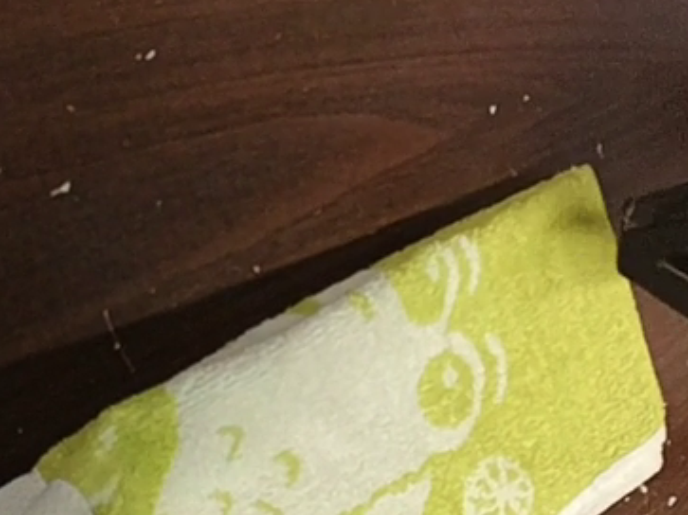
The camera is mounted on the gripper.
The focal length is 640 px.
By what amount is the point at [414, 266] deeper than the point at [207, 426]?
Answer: 4.3 centimetres farther.
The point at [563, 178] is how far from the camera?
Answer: It's 23.5 centimetres away.
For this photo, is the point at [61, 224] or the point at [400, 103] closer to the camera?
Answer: The point at [61, 224] is closer to the camera.
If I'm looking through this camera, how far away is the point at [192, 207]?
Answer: It's roughly 17.7 centimetres from the lens.
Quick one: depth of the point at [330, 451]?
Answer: It's 17.3 centimetres away.
